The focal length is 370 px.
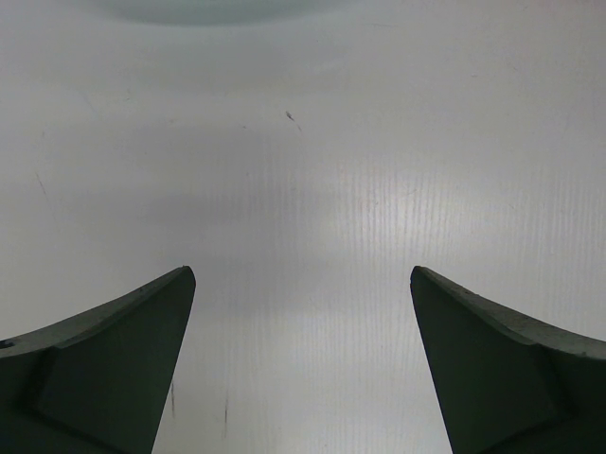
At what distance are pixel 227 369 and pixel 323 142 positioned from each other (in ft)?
0.611

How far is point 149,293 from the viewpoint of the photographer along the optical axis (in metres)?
0.114

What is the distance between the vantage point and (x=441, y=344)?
0.117 m

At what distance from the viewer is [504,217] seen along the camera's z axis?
0.887ft

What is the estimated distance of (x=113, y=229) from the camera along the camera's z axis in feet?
0.907

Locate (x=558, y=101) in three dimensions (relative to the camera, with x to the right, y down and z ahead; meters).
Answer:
(0.195, -0.099, 0.260)

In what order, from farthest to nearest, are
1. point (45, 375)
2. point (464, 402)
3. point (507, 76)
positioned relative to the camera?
point (507, 76)
point (464, 402)
point (45, 375)

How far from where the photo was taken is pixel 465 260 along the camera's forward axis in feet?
0.901

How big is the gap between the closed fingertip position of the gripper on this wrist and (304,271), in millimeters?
129

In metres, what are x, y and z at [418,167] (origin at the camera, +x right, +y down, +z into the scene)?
(0.093, -0.051, 0.267)

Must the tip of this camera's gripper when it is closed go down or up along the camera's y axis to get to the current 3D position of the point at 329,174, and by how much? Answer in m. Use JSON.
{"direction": "up", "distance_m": 0.063}

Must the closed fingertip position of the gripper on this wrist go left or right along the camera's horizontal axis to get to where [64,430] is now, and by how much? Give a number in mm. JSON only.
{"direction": "left", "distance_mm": 43}

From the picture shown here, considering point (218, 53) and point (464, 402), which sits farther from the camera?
point (218, 53)

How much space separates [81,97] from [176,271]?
0.202 meters

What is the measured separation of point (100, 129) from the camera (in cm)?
26.9

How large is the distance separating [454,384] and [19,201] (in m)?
0.308

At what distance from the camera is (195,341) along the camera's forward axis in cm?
28.5

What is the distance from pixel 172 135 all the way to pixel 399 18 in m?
0.182

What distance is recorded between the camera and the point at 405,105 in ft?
0.862

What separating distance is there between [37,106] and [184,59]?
0.111 m

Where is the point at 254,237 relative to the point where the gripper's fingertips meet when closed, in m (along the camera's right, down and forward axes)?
(-0.026, -0.017, 0.126)

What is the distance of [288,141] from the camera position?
267 millimetres

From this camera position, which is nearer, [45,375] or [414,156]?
[45,375]

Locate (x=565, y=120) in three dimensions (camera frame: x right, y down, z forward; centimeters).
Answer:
(20.1, -8.6, 26.1)

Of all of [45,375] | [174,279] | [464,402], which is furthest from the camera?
[174,279]

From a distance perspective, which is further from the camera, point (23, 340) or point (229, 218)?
point (229, 218)
